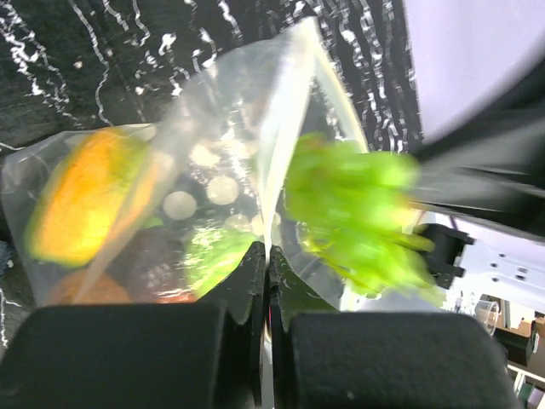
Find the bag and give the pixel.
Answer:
(238, 145)

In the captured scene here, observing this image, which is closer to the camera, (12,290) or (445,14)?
(12,290)

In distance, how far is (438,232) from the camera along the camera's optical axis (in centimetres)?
47.0

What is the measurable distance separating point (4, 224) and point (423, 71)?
68.5cm

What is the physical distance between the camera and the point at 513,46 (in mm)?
539

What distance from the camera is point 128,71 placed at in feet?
0.93

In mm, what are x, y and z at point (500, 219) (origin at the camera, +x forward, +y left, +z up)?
(168, -116, -6)

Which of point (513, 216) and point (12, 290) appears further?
point (12, 290)

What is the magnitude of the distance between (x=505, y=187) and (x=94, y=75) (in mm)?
295

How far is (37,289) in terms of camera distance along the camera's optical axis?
253mm

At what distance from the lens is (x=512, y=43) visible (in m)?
0.54

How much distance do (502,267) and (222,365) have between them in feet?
1.59

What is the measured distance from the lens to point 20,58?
0.768ft

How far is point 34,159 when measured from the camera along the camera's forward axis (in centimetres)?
24.4

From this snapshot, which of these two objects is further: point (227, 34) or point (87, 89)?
point (227, 34)

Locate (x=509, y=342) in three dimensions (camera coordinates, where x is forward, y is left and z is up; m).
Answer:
(3.673, -2.641, -1.514)

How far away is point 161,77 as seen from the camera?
0.991 ft

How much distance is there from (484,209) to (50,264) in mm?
292
